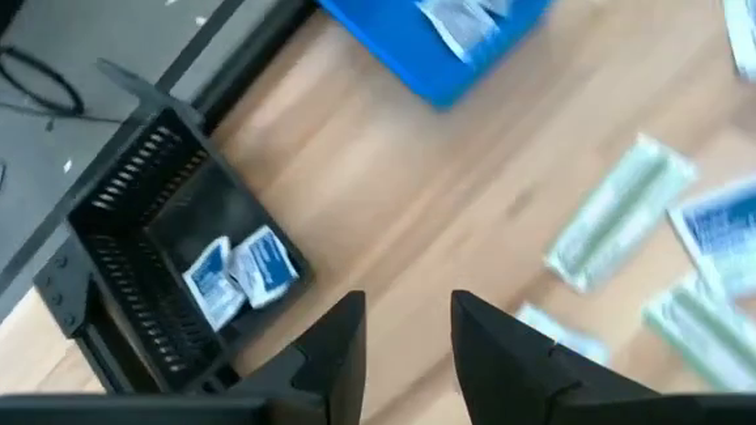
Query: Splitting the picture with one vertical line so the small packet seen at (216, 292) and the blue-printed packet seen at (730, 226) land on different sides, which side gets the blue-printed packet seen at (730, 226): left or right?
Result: right
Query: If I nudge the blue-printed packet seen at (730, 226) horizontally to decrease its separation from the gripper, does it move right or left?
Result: left
